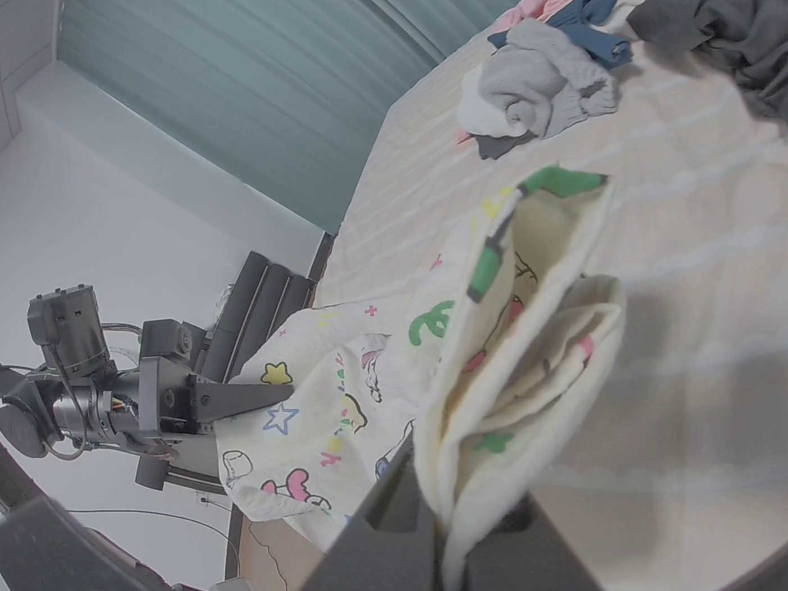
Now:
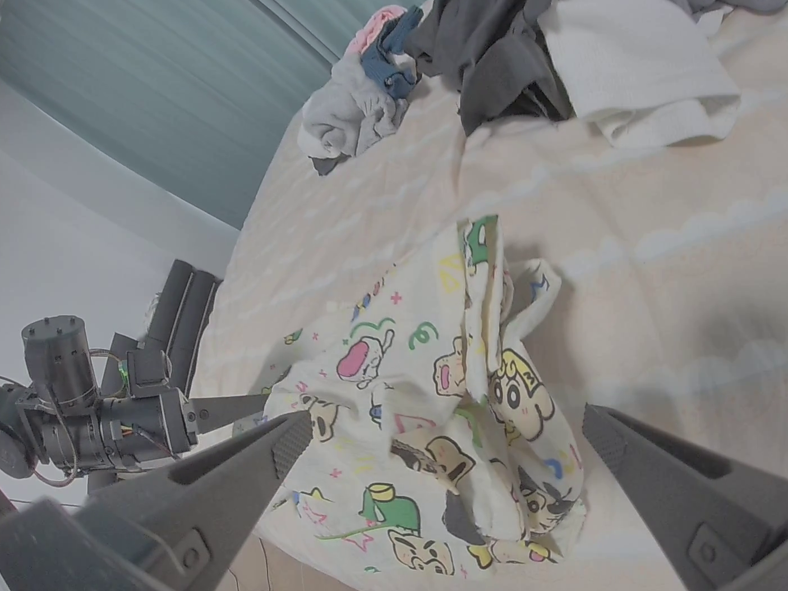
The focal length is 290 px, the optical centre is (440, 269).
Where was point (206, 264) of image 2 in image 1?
[283, 259]
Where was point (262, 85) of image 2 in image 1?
[353, 76]
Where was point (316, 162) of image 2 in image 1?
[483, 141]
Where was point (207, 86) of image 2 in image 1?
[293, 75]
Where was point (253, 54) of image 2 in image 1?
[344, 43]
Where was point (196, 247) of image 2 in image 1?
[274, 241]
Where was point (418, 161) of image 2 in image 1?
[690, 147]
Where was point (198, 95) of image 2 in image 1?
[284, 85]
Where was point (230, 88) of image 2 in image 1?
[318, 79]
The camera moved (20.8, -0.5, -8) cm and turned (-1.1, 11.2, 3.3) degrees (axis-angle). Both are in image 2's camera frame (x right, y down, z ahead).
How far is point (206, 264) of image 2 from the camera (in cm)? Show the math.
In image 1: (283, 259)
Lens distortion: too large to triangulate
Depth by eye ≈ 182.9 cm
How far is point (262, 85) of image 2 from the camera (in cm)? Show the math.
In image 1: (353, 76)
Lens distortion: too large to triangulate
Depth by eye ≈ 128.9 cm
